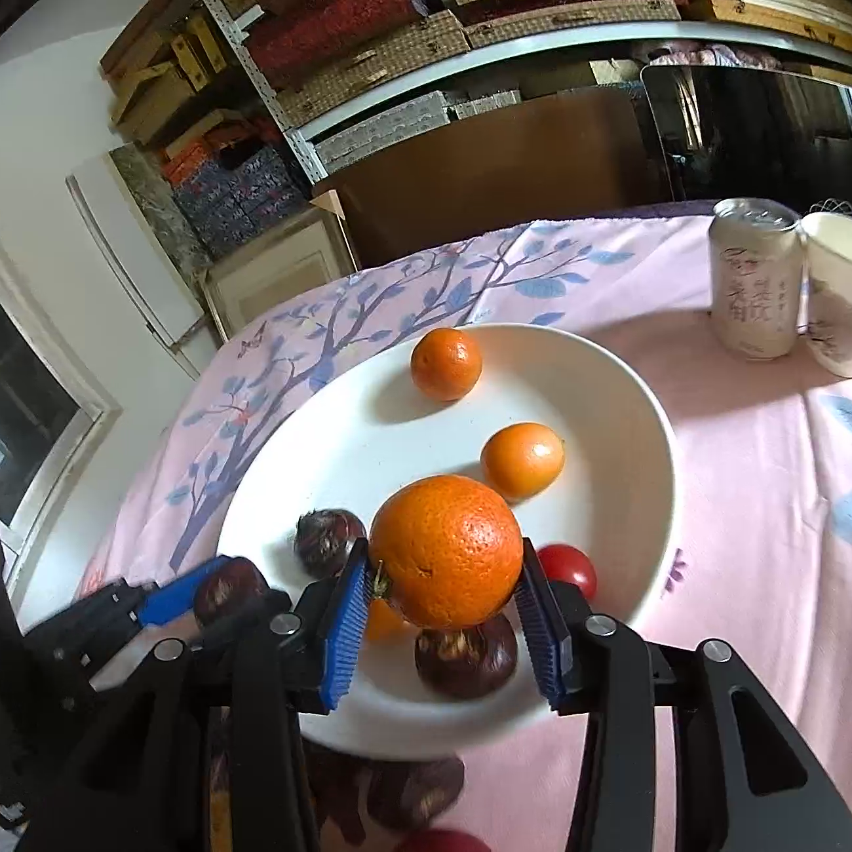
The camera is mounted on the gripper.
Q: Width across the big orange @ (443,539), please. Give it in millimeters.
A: 37 millimeters
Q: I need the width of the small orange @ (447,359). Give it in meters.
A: 0.045 meters
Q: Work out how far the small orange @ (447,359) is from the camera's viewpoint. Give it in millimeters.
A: 240 millimeters
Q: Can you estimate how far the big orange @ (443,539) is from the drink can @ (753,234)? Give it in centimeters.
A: 22.0 centimeters
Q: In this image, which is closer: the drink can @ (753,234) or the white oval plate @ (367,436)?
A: the drink can
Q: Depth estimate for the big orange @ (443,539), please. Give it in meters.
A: 0.098 meters
